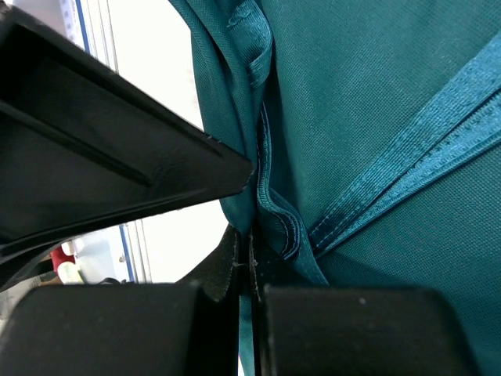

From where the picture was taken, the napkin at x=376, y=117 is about 9.4 centimetres away.
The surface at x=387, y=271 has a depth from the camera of 10.2 centimetres.
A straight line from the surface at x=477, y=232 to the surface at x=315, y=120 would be 6.0 centimetres long.
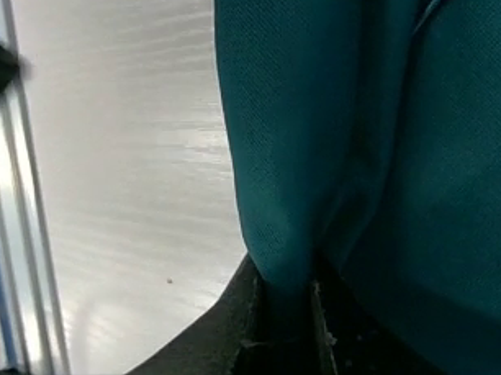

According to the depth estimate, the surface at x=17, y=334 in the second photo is 32.7 centimetres from the camera.
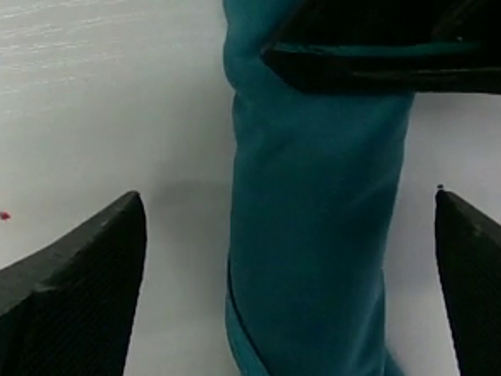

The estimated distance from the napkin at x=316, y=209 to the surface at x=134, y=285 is 4.2 centimetres.
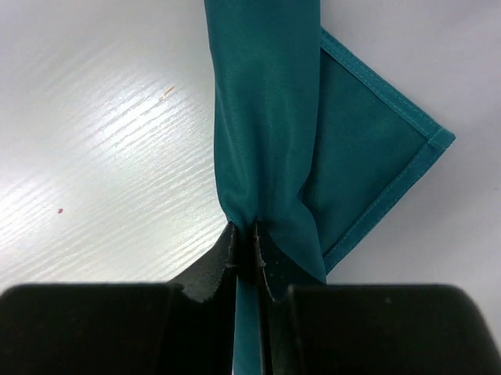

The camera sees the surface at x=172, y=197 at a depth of 17.1 centimetres.
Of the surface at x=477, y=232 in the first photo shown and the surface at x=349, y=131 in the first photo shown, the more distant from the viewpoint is the surface at x=349, y=131 in the first photo shown.
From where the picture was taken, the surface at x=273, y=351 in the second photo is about 12.7 centimetres away.
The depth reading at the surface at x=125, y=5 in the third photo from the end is 19.7 centimetres.
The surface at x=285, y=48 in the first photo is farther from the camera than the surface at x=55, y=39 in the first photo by 3.3 centimetres.
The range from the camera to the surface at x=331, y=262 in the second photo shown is 13.8 centimetres.
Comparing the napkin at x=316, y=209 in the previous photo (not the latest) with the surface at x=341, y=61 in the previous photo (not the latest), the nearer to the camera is the surface at x=341, y=61 in the previous photo (not the latest).
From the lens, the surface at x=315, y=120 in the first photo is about 11.0 centimetres away.
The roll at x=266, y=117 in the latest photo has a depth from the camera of 14.1 centimetres.
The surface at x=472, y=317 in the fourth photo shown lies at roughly 3.2 centimetres from the camera.
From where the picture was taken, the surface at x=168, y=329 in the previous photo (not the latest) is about 17.4 centimetres away.
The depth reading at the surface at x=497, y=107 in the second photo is 11.2 centimetres.
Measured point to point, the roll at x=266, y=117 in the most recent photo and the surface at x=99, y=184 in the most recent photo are 10.4 centimetres apart.
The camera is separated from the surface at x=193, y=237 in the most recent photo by 17.4 centimetres.
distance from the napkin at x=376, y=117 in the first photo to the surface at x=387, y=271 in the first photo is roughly 5.1 centimetres
